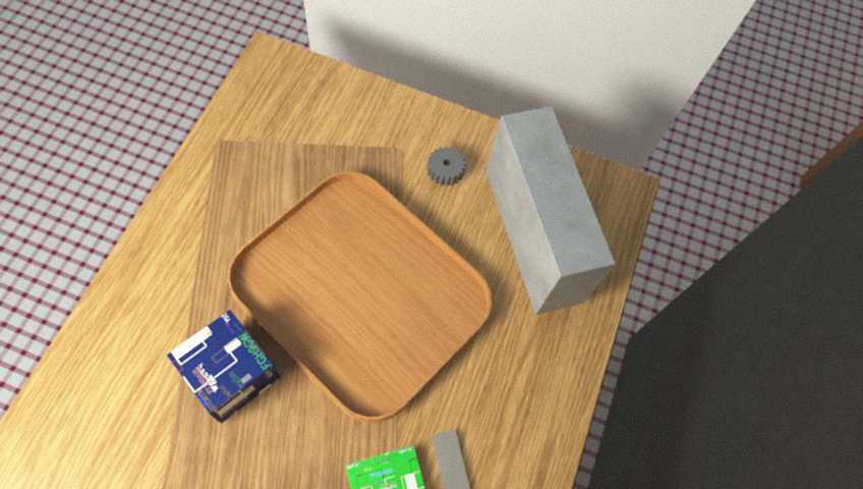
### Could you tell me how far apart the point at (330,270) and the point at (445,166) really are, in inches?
9 inches

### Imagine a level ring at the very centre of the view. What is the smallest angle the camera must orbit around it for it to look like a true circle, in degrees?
25°

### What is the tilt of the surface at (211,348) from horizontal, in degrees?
0°

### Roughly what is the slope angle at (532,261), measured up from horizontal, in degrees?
90°

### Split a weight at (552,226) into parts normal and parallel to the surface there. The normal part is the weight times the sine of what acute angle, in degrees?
90°

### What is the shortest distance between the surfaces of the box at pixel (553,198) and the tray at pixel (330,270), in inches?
2 inches

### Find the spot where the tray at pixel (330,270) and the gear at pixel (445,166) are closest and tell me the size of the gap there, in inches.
3 inches

